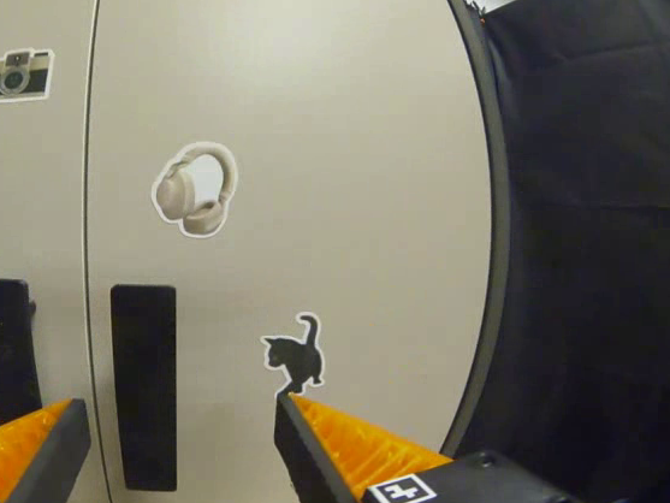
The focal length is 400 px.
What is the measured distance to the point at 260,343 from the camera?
213 mm

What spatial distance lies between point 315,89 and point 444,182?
106mm

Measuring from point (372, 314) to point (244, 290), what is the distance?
0.08 meters

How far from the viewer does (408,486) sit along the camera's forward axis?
85 millimetres

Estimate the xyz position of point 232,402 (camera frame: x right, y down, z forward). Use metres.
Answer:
(-0.054, 0.104, 0.212)

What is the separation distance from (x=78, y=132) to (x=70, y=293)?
0.345ft

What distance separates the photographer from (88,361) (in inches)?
7.03

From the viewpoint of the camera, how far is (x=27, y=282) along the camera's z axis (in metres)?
0.16

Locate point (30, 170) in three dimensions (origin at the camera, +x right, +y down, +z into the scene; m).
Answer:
(-0.165, -0.052, 0.159)

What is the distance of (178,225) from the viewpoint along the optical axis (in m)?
0.19

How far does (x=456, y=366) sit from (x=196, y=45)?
29.8 cm

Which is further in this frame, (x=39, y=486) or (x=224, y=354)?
(x=224, y=354)

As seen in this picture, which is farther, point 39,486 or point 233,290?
point 233,290

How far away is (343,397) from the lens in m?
0.24

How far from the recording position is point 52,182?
16.5 centimetres

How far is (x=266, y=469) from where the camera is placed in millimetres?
224

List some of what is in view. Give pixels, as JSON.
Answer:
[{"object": "black vertical handle", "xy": [143, 385]}]
